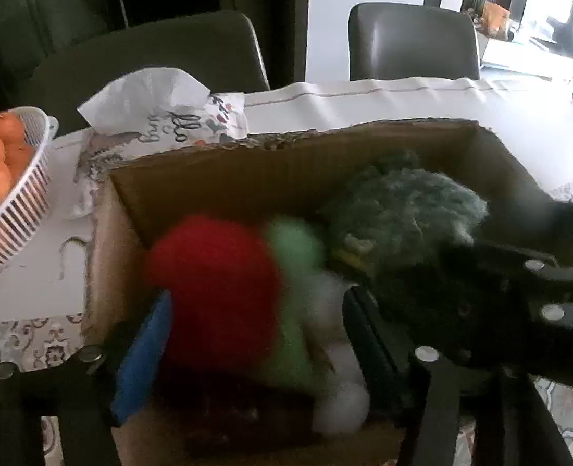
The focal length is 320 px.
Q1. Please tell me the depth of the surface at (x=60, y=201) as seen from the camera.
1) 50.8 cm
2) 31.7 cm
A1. 2

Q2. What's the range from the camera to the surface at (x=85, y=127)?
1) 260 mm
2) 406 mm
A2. 2

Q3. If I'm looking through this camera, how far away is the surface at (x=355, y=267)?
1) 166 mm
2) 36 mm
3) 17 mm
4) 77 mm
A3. 1

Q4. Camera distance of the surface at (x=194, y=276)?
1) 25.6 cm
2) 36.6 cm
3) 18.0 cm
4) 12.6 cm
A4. 4

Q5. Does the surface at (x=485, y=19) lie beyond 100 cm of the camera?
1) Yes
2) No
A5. 1

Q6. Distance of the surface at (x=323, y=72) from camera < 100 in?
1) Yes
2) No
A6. 1

